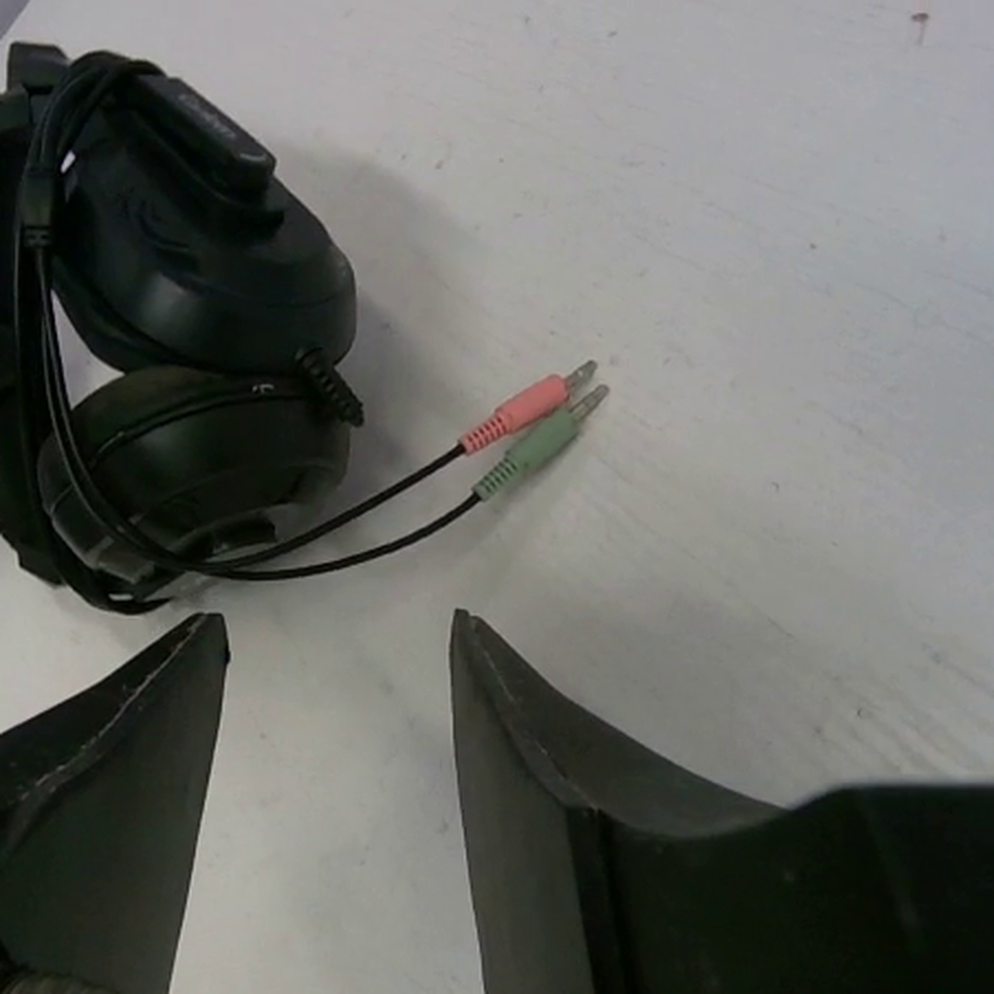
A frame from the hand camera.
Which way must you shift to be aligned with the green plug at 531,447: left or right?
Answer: Right
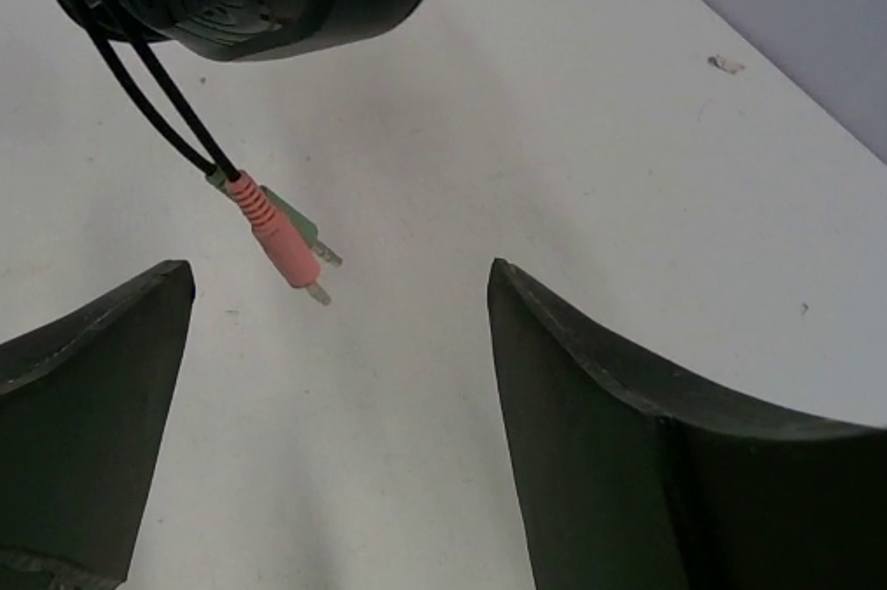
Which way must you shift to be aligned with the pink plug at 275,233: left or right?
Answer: Left
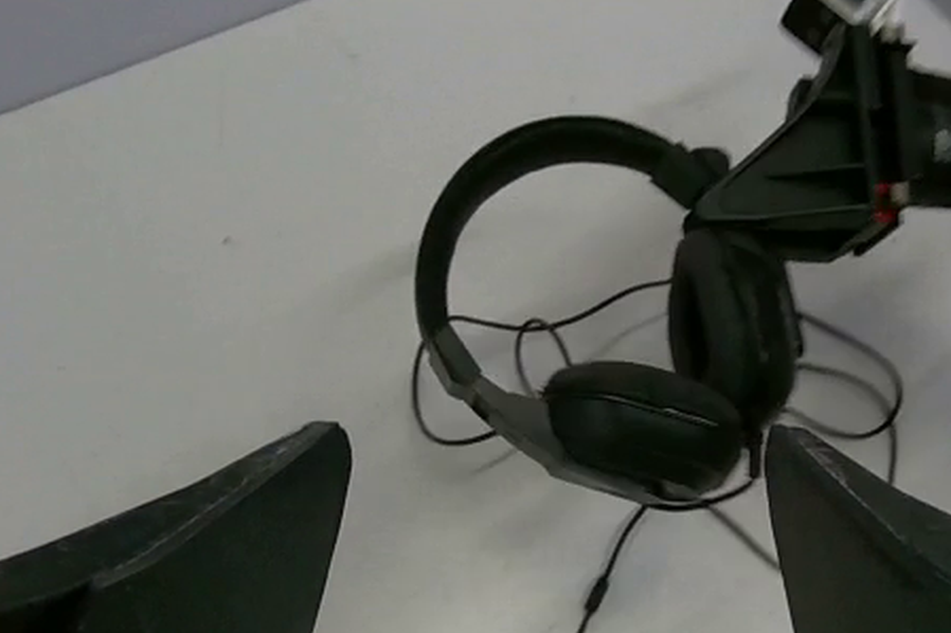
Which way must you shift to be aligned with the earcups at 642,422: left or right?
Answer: Right
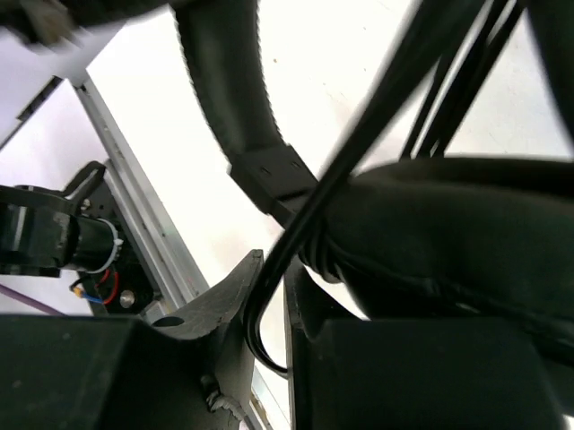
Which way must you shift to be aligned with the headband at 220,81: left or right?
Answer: Left
